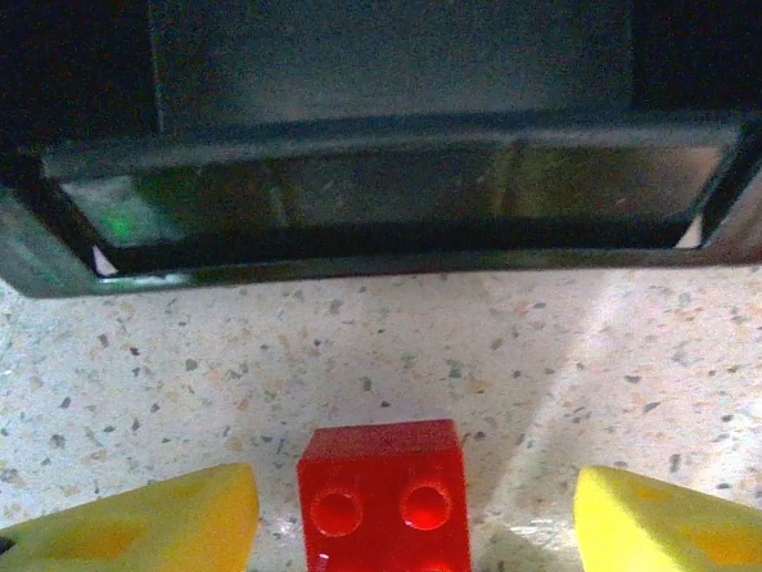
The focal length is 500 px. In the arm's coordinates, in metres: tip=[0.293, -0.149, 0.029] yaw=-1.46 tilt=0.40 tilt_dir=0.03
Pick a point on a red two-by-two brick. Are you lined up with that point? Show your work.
Red two-by-two brick: at (383, 514)
Going straight down, the gripper lands at: (414, 491)
Error right in the image ≈ -0.005 m
Error up in the image ≈ -0.003 m
Image right, in the arm's axes = (cos(yaw), sin(yaw)) = (cos(-1.46), sin(-1.46)) = (0.111, -0.994)
Image up, in the arm's axes = (-sin(yaw), cos(yaw)) = (0.994, 0.111)
Move = error right × image right + error up × image up = -0.005 × (0.111, -0.994) + (-0.003) × (0.994, 0.111) = (-0.004, 0.005) m
New position = tip + move = (0.293, -0.149) + (-0.004, 0.005) = (0.289, -0.144) m
Length of the move = √((-0.004)² + 0.005²) = 0.006 m
Lined up (within 0.02 m)? 0.006 < 0.02, so yes
